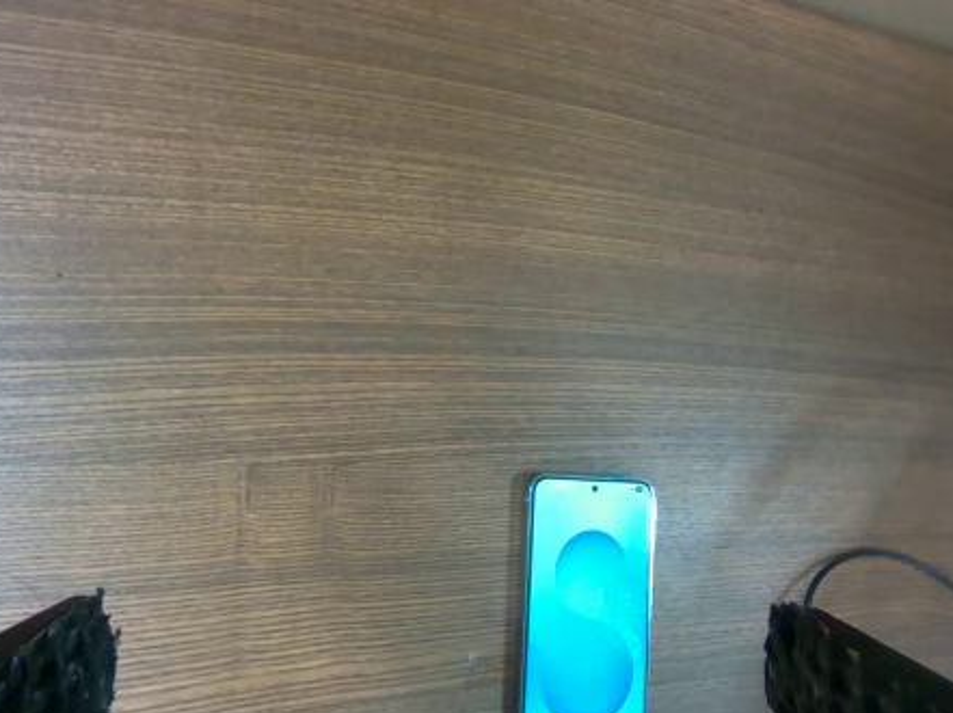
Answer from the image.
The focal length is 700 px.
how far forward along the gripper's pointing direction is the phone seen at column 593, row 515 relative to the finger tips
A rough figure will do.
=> Around 8 inches.
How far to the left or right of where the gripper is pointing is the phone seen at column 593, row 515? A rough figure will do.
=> Right 3 inches.
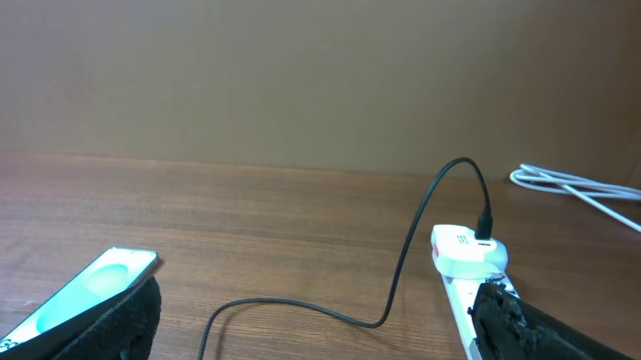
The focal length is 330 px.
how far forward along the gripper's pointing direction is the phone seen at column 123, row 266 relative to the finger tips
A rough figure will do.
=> Around 9 inches.
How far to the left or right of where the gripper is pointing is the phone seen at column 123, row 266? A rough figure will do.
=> Left 9 inches.
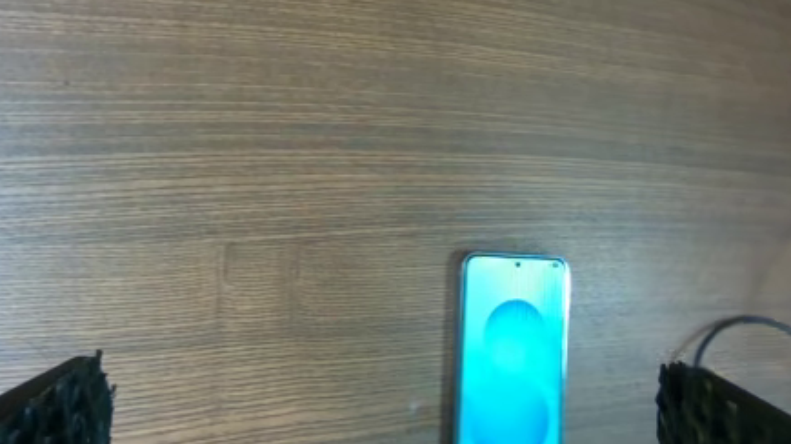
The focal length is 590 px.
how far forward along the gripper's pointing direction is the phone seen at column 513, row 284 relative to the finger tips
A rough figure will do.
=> Around 8 inches.
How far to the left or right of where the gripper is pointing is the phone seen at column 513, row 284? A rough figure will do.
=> Right 3 inches.
